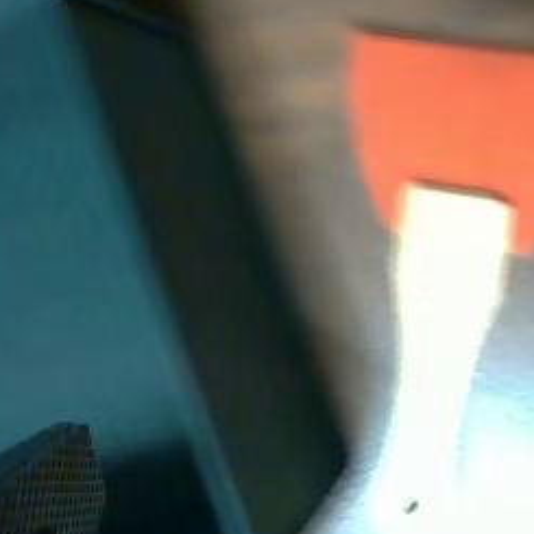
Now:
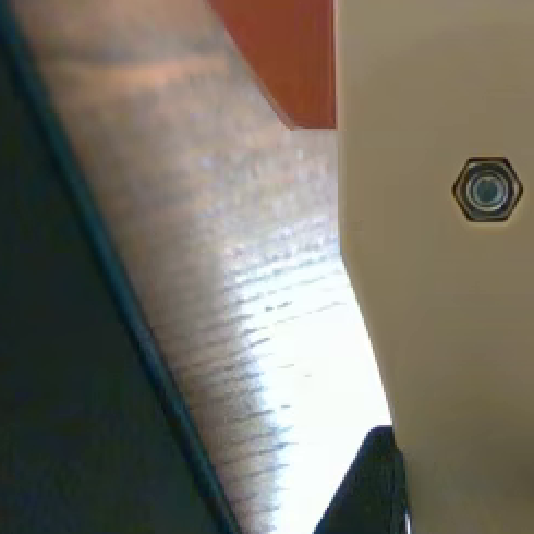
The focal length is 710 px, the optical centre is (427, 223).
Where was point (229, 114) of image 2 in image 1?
[345, 161]
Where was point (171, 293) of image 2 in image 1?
[307, 274]
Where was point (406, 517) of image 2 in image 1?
moved
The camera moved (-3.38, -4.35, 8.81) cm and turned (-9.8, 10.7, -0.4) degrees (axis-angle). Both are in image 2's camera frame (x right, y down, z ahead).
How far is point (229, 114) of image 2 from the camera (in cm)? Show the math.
In image 1: (345, 161)
Lens distortion: small
With the camera's turn undone = (345, 161) rotated by (9.8, -10.7, 0.4) degrees = (202, 29)
Parallax in y = 29 - 114 = -85 px
Pixels from centre = 29 - 223 = -194 px
Depth = (focal length * move down - pixels from centre * move ahead) / parallax = (710 * (-4.35) - (-194) * 8.81) / (-85) = (-3088.5 - (-1709.14)) / (-85) = -1379.36 / (-85) = 16.2 cm
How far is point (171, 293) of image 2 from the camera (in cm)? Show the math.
In image 1: (307, 274)
Lens distortion: small
With the camera's turn undone = (307, 274) rotated by (9.8, -10.7, 0.4) degrees = (164, 150)
Parallax in y = 150 - 293 = -143 px
Pixels from centre = 150 - 223 = -73 px
Depth = (focal length * move down - pixels from centre * move ahead) / parallax = (710 * (-4.35) - (-73) * 8.81) / (-143) = (-3088.5 - (-643.13)) / (-143) = -2445.37 / (-143) = 17.1 cm
